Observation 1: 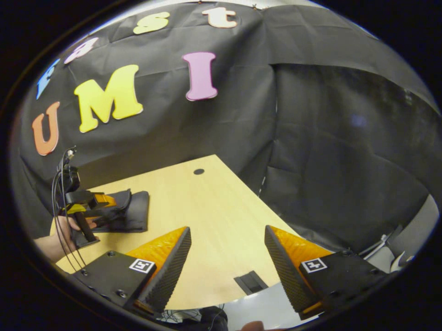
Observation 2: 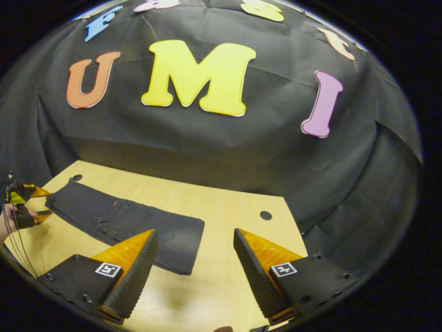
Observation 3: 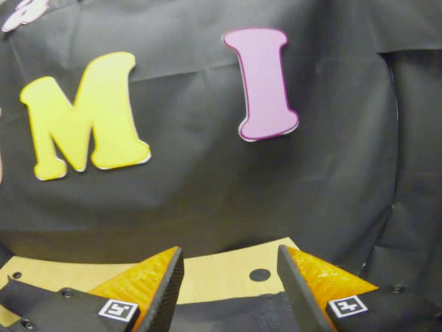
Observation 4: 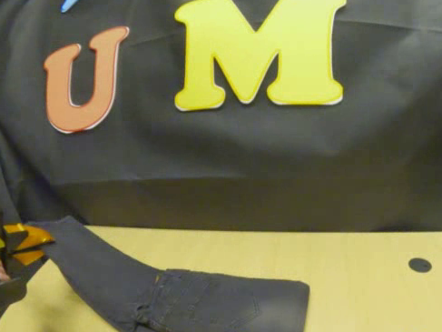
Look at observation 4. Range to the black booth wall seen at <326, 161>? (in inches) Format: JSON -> {"value_in": 24.4}
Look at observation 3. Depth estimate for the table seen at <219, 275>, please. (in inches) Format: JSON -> {"value_in": 20.1}
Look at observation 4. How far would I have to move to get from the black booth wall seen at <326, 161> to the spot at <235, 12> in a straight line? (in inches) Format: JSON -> {"value_in": 17.7}
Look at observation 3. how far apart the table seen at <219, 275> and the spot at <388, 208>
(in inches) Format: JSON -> {"value_in": 25.0}
